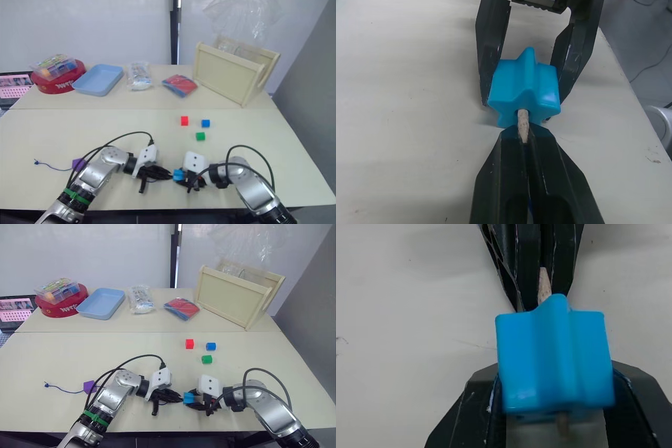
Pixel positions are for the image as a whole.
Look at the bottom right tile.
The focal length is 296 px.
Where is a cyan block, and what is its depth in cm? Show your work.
Pixel: (555, 367)
Edges: (548, 297), (560, 410)
Size in the image = √((560 − 548)² + (410 − 297)²) = 114 px
Real size ≈ 3.0 cm
Distance = focal length × real size ÷ size in the image = 296 × 3.0 ÷ 114 = 7.8 cm
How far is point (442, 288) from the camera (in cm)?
11.9
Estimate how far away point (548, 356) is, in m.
0.08
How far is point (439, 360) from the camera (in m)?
0.11
